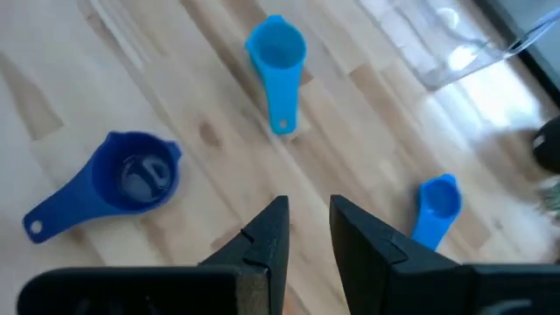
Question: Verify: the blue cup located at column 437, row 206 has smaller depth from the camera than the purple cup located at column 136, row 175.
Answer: No

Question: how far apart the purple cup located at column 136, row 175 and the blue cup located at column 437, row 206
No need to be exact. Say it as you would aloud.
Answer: Thirty-five centimetres

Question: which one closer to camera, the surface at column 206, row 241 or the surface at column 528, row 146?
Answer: The surface at column 206, row 241

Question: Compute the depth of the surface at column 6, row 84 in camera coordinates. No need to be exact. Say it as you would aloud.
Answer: Twenty-nine centimetres

